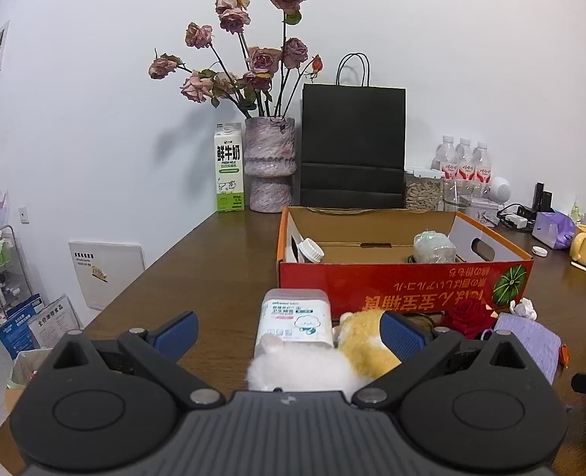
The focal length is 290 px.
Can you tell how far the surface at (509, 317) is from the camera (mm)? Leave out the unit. 245
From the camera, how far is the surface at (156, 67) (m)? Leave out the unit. 0.541
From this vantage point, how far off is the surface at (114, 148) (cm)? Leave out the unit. 84.0
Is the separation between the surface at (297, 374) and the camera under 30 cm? yes
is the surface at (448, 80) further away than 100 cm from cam no
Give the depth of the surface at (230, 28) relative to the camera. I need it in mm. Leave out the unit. 473
